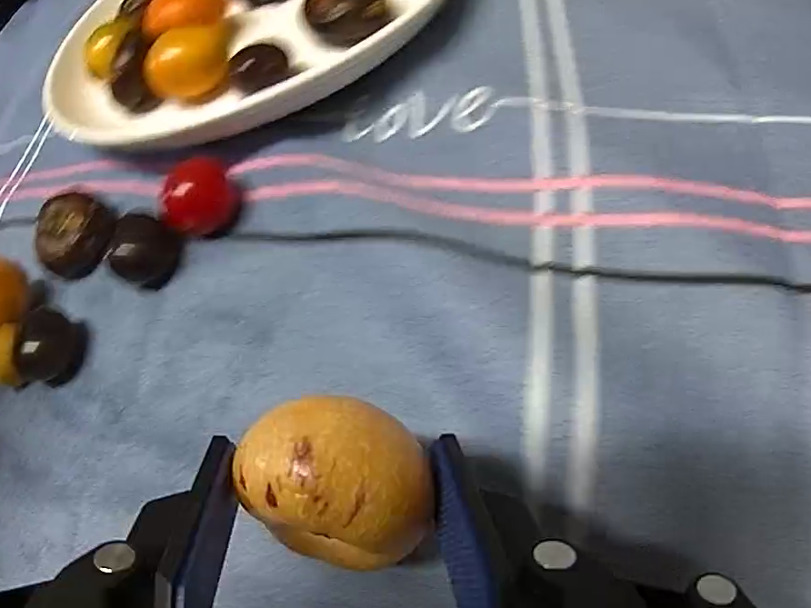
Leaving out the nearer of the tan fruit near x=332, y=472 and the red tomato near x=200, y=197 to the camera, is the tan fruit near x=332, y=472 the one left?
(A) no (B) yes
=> (A) no
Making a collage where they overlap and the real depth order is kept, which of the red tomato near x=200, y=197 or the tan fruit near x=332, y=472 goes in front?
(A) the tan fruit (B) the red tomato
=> (A) the tan fruit
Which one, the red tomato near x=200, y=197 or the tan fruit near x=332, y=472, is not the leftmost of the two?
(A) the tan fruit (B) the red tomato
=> (A) the tan fruit
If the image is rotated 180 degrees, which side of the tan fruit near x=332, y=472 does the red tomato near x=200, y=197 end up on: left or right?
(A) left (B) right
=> (B) right
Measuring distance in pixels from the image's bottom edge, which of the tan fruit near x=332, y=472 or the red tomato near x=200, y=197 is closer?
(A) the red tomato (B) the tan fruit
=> (B) the tan fruit
